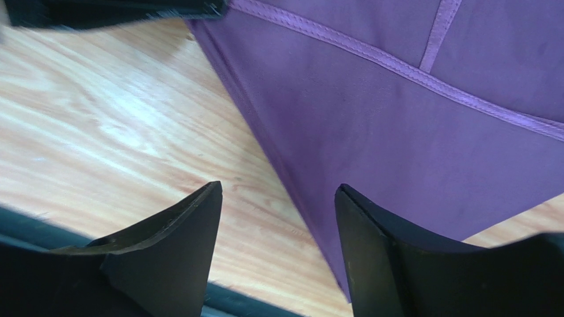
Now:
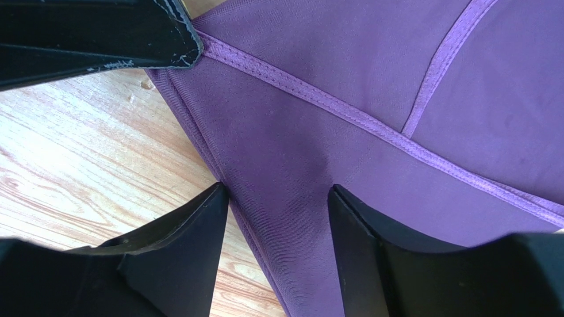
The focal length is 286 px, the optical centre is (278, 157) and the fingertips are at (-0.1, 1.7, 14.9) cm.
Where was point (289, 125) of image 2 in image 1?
[311, 65]
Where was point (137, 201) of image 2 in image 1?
[187, 139]
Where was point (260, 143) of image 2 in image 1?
[286, 82]
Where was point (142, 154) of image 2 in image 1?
[189, 96]
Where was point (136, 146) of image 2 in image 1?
[184, 89]
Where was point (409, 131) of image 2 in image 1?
[426, 66]
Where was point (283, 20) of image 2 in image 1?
out of view
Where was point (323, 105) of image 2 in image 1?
[340, 44]
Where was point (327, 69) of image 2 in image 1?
[339, 11]
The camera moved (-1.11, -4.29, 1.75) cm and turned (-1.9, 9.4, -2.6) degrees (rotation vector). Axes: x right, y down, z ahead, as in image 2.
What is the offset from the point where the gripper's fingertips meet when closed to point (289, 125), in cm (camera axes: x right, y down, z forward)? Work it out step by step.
Match in image 1: (311, 65)
Lens distortion: small
With the camera's turn undone = (311, 65) rotated by (1.9, -9.4, 2.6) degrees = (268, 56)
Parallax in y = 56 - 125 = -69 px
Pixels from centre = 56 - 157 = -101 px
Depth = (focal length * move down - pixels from centre * move ahead) / parallax = (286 * (-4.29) - (-101) * 1.75) / (-69) = (-1226.94 - (-176.75)) / (-69) = -1050.19 / (-69) = 15.2 cm
Right of the camera = (x - centre x) * depth / focal length = (289 - 278) * 15.2 / 286 = 0.6 cm
Down from the camera = (y - centre y) * depth / focal length = (125 - 157) * 15.2 / 286 = -1.7 cm
From the fingertips = (right, down, depth) - fingertips = (0.6, -1.7, 15.2) - (-0.1, 1.7, 14.9) = (0.7, -3.4, 0.3) cm
Between the fingers? no
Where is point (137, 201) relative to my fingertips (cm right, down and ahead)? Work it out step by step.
Match in image 1: (187, 139)
Lens distortion: small
With the camera's turn undone = (187, 139) rotated by (1.9, -9.4, 2.6) degrees = (133, 122)
Parallax in y = 122 - 201 = -79 px
Pixels from centre = 122 - 157 = -35 px
Depth = (focal length * move down - pixels from centre * move ahead) / parallax = (286 * (-4.29) - (-35) * 1.75) / (-79) = (-1226.94 - (-61.25)) / (-79) = -1165.69 / (-79) = 14.8 cm
Right of the camera = (x - centre x) * depth / focal length = (137 - 278) * 14.8 / 286 = -7.3 cm
Down from the camera = (y - centre y) * depth / focal length = (201 - 157) * 14.8 / 286 = 2.3 cm
From the fingertips = (right, down, depth) - fingertips = (-7.3, 2.3, 14.8) - (-0.1, 1.7, 14.9) = (-7.2, 0.6, -0.1) cm
Between the fingers? no
